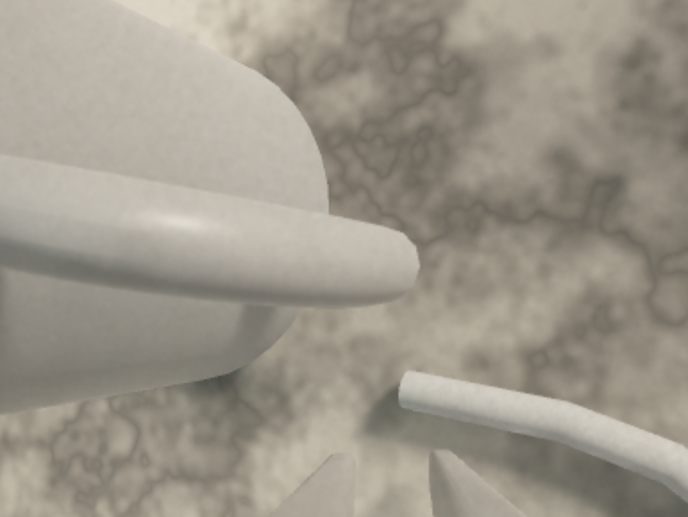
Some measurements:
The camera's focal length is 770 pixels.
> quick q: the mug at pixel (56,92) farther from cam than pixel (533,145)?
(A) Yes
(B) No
(B) No
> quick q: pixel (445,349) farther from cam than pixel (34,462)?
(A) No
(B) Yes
(A) No
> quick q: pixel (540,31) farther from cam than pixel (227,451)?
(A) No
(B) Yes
(A) No
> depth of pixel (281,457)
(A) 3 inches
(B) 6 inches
(B) 6 inches
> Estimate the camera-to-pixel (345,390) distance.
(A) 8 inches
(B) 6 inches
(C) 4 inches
(B) 6 inches
